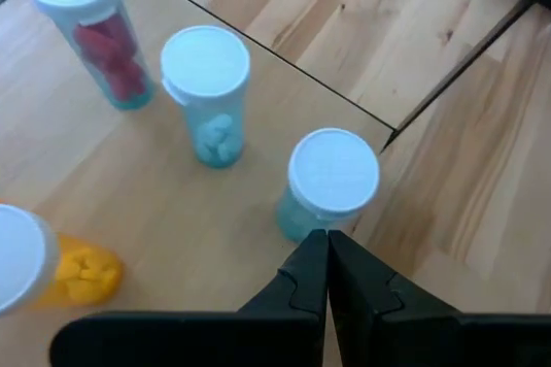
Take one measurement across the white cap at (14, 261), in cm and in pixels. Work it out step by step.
Actual size ≈ 2.3 cm
Edge pixels: (14, 207), (14, 306)
Size in pixels = 306 − 207 = 99 px
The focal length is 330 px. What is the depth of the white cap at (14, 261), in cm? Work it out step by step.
Distance = focal length × actual size ÷ size in pixels = 330 × 2.3 ÷ 99 = 7.7 cm
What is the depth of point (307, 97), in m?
0.169
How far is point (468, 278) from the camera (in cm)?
20.1
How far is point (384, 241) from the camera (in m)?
0.201
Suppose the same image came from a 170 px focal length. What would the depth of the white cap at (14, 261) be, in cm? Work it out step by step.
Distance = focal length × actual size ÷ size in pixels = 170 × 2.3 ÷ 99 = 3.9 cm
